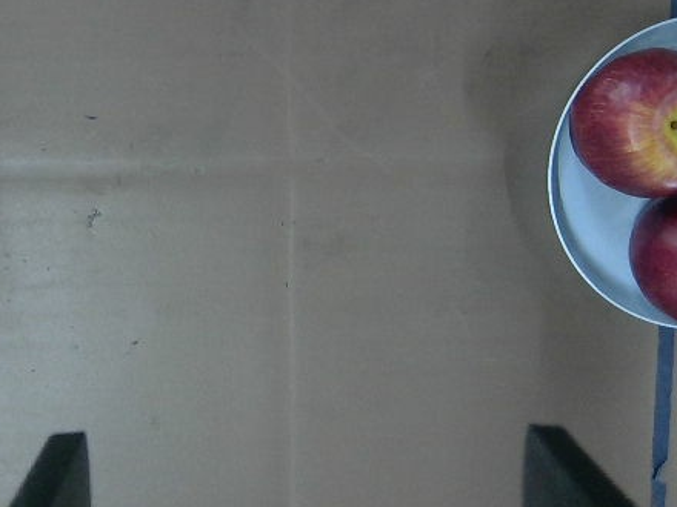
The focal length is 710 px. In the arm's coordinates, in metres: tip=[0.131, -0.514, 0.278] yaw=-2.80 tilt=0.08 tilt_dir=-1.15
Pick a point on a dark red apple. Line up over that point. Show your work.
Dark red apple: at (654, 115)
Where the gripper would land: (276, 272)
Error right in the picture: about 0.190 m
Error up in the picture: about 0.087 m
Picture right, in the arm's axes = (cos(yaw), sin(yaw)) = (cos(-2.80), sin(-2.80)) = (-0.942, -0.335)
Picture up, in the arm's axes = (-sin(yaw), cos(yaw)) = (0.335, -0.942)
Move = error right * picture right + error up * picture up = 0.190 * (-0.942, -0.335) + 0.087 * (0.335, -0.942) = (-0.150, -0.146) m
New position = tip + move = (0.131, -0.514) + (-0.150, -0.146) = (-0.019, -0.660) m
Length of the move = sqrt((-0.150)^2 + (-0.146)^2) = 0.209 m
Already lined up (within 0.02 m)? 0.209 >= 0.02, so no
